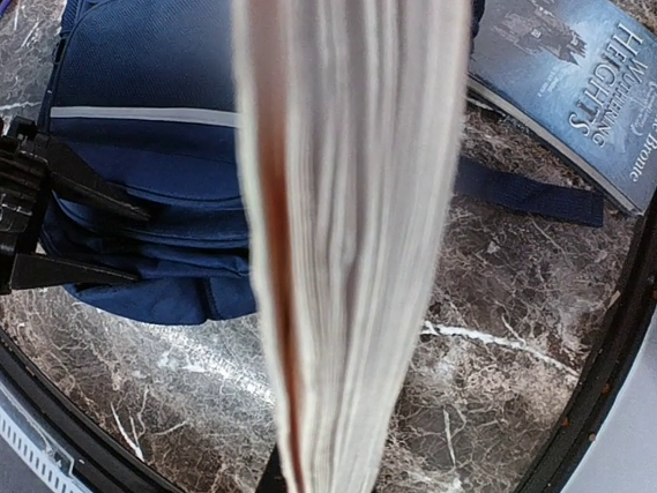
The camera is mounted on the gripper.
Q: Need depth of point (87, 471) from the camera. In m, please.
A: 0.289 metres
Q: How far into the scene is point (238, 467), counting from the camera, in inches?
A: 3.1 inches
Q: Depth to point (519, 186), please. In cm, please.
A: 24.5 centimetres
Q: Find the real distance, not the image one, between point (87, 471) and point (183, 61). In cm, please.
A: 36.9 centimetres
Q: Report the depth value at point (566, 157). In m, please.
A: 0.237 metres
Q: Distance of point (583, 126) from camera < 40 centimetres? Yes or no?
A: yes
